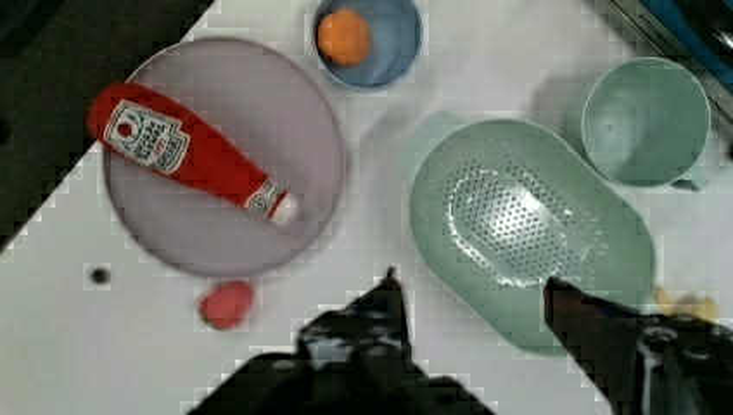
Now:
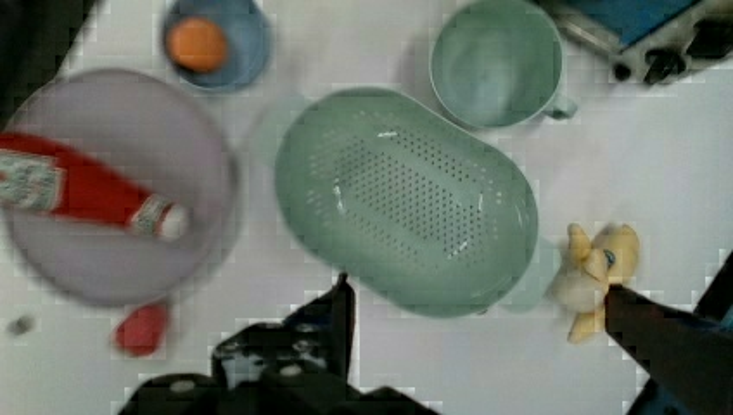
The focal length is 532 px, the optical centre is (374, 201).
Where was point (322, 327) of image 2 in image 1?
on the gripper
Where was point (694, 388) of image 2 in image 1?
on the gripper
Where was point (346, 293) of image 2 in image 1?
on the gripper
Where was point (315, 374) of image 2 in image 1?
on the gripper
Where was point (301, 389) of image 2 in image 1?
on the gripper
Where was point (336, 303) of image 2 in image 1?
on the gripper
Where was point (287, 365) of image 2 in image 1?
on the gripper
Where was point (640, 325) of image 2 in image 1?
on the gripper
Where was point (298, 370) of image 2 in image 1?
on the gripper
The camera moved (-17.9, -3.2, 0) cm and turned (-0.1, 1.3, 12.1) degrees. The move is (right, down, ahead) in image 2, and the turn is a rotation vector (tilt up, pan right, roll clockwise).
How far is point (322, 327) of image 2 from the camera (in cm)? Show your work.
Match in image 1: it moves with the camera, so can't triangulate
Depth by eye ≈ 12.2 cm
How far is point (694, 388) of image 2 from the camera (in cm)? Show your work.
Match in image 1: it moves with the camera, so can't triangulate
Depth by eye ≈ 12.6 cm
